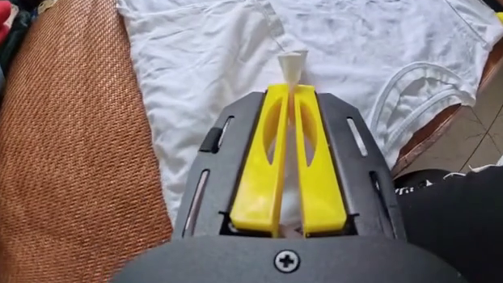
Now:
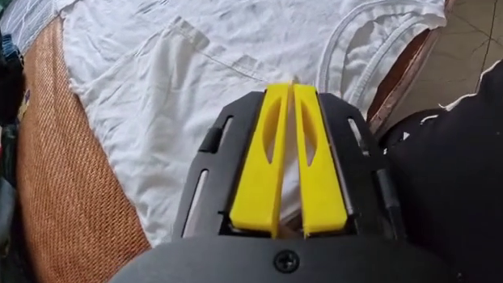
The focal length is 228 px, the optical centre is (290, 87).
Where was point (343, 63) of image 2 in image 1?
[396, 103]
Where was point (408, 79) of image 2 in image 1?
[435, 138]
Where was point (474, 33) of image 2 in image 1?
[475, 122]
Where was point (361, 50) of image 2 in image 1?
[411, 99]
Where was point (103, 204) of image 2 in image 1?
[115, 141]
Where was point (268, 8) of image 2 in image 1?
[344, 28]
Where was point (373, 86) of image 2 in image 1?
[410, 131]
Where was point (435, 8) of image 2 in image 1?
[470, 89]
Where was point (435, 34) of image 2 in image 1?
[462, 110]
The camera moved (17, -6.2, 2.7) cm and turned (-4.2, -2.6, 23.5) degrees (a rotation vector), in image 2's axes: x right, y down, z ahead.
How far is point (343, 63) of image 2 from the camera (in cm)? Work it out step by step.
In image 1: (396, 103)
Lens distortion: too large to triangulate
Depth ≈ 53.8 cm
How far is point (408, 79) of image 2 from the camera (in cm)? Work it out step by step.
In image 1: (435, 138)
Lens distortion: too large to triangulate
Depth ≈ 55.4 cm
